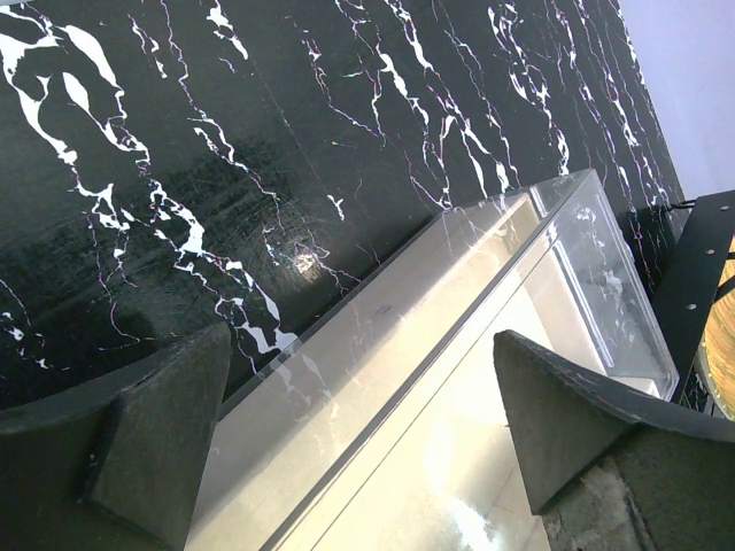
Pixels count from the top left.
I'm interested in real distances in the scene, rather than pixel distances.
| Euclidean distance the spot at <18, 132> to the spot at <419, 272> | 17.3cm. |
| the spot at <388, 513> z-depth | 22.8cm. |
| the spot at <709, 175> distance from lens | 61.5cm. |
